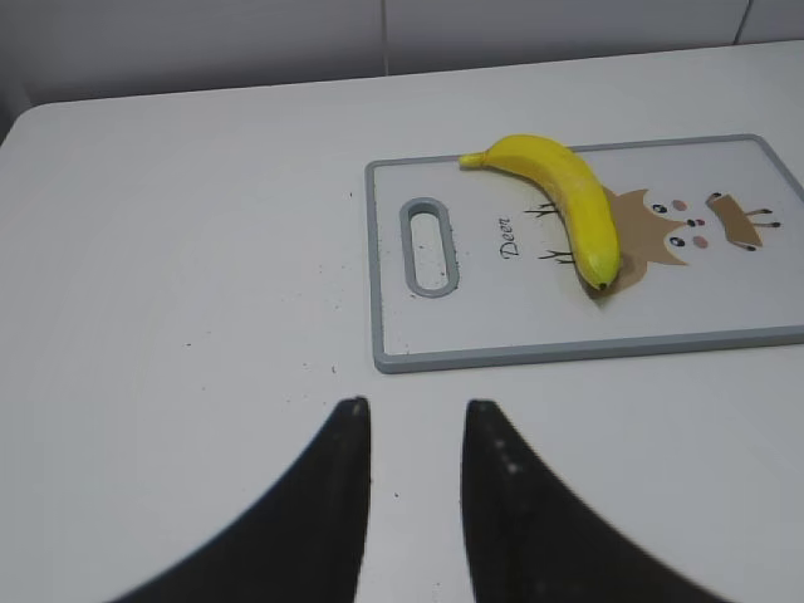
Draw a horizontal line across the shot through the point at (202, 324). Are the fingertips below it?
yes
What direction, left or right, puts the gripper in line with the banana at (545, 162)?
right
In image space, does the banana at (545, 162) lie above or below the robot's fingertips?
above
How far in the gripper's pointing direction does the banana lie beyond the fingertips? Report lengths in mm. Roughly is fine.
403 millimeters
